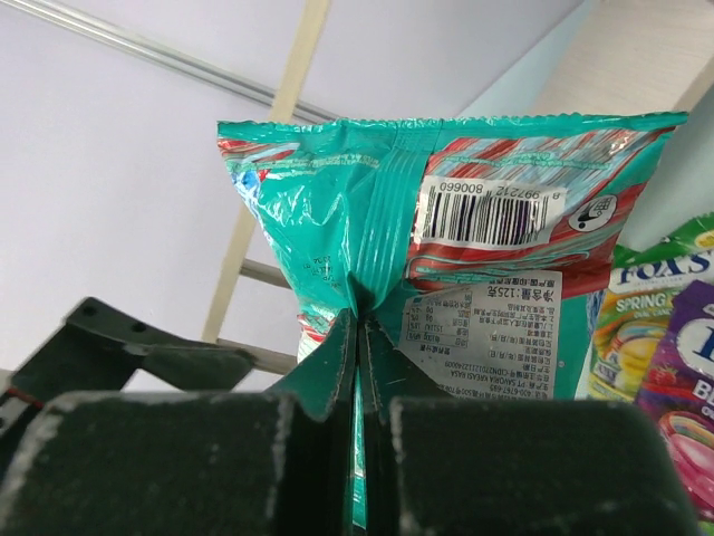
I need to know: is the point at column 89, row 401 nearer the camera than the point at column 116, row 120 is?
yes
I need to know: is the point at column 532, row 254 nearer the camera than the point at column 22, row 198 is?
yes
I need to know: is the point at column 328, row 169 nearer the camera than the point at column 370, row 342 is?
no
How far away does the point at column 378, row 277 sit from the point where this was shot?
13.0 cm
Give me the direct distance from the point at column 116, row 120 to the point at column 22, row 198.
21.6 cm
